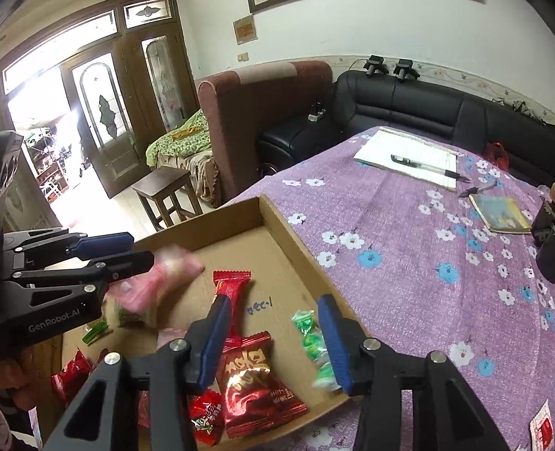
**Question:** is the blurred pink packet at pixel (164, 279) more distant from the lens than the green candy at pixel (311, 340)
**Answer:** yes

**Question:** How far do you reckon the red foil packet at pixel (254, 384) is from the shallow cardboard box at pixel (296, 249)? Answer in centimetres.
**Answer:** 11.4 cm

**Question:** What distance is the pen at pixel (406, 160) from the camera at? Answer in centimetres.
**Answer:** 34.9 cm

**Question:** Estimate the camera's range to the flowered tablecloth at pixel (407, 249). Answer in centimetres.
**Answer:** 21.6 cm

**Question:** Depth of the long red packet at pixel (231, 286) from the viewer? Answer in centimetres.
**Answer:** 18.5 cm

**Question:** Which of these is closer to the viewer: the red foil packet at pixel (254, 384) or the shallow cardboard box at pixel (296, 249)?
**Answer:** the red foil packet

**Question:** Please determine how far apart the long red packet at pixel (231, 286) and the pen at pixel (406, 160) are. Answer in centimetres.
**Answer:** 35.3 cm

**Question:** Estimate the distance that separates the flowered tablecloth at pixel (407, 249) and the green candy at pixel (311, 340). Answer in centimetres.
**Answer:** 14.2 cm

